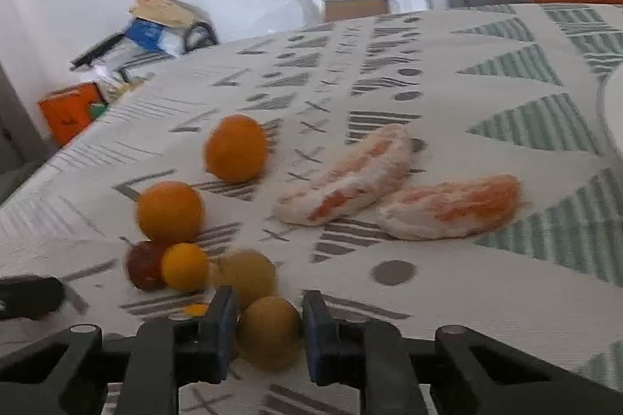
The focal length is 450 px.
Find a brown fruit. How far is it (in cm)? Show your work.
Location: (144, 259)
Opposite edges: (143, 290), (147, 241)
Span in the image = √((147 − 143)² + (290 − 241)²) = 49 px
Real span ≈ 2.5 cm
Distance from the camera = focal length × real span ÷ span in the image = 450 × 2.5 ÷ 49 = 23.0 cm
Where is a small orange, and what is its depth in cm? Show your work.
Location: (235, 150)
Opposite edges: (221, 179), (254, 120)
Span in the image = √((254 − 221)² + (179 − 120)²) = 68 px
Real span ≈ 4.1 cm
Distance from the camera = focal length × real span ÷ span in the image = 450 × 4.1 ÷ 68 = 27.1 cm
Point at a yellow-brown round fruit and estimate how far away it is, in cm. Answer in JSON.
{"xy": [268, 329], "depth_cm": 12.0}
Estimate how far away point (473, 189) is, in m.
0.183
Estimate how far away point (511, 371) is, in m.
0.070
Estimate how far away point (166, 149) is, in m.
0.349
